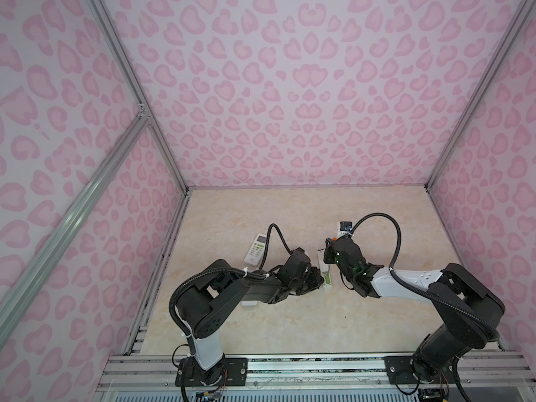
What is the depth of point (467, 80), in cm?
89.1
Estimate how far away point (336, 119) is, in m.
1.006
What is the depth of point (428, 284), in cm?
51.1
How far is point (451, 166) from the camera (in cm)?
112.8
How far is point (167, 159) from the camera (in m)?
1.097
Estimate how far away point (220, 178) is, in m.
1.216
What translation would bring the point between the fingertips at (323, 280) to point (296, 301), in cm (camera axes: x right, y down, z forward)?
-9.5, 6.6, -2.6
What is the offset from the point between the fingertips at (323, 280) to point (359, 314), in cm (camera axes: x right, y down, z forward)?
11.5, 9.8, -5.6
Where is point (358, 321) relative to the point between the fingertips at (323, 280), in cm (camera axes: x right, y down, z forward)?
11.0, 11.7, -6.5
